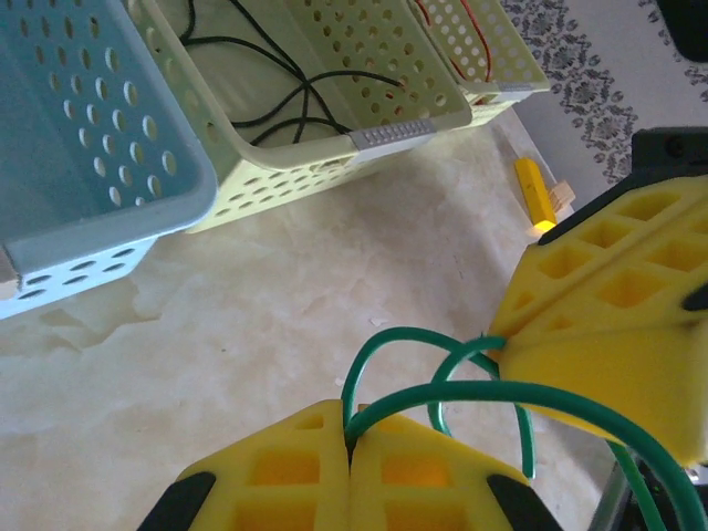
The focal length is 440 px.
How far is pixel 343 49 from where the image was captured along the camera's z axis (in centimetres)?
34.5

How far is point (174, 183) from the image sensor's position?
0.162 meters

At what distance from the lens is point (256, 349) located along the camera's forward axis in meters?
0.225

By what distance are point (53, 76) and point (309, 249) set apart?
0.507ft

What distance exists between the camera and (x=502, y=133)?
548mm

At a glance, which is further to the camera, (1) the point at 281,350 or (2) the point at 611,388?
(1) the point at 281,350

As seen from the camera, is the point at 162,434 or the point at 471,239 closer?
the point at 162,434

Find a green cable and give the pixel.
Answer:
[398, 334]

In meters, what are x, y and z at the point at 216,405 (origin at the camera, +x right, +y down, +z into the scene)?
(-0.060, 0.063, 0.201)

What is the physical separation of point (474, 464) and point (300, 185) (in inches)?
7.94

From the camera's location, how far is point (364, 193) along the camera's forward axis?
0.331m

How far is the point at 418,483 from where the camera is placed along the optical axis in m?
0.074

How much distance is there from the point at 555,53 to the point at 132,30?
25.25 inches

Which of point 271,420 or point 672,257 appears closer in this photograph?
point 672,257

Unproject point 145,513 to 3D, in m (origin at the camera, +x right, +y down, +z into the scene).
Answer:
(-0.079, 0.095, 0.168)

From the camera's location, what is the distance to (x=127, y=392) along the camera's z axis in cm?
18.1

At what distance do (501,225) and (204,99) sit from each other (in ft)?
1.167

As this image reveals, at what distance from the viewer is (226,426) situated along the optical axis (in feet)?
0.656
